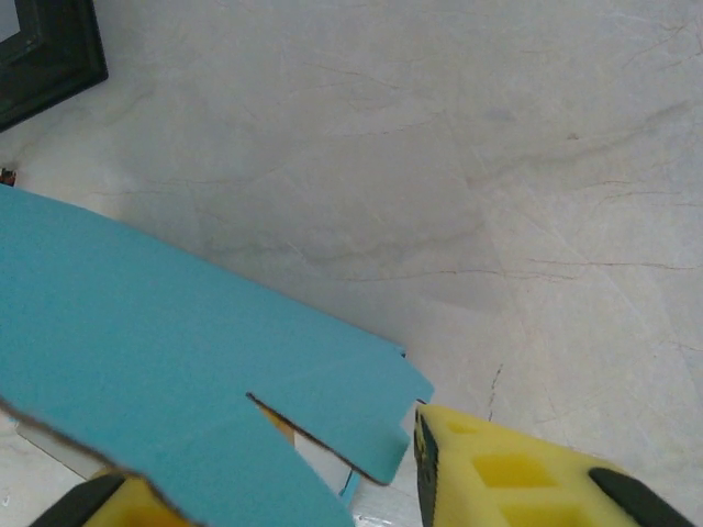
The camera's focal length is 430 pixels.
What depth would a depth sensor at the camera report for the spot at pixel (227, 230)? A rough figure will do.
25 centimeters.
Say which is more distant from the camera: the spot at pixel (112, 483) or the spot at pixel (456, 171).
The spot at pixel (456, 171).
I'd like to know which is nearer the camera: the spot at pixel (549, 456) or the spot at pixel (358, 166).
The spot at pixel (549, 456).
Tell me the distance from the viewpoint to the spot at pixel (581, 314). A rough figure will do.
19 centimeters.
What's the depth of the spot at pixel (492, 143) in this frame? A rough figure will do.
21 centimeters.
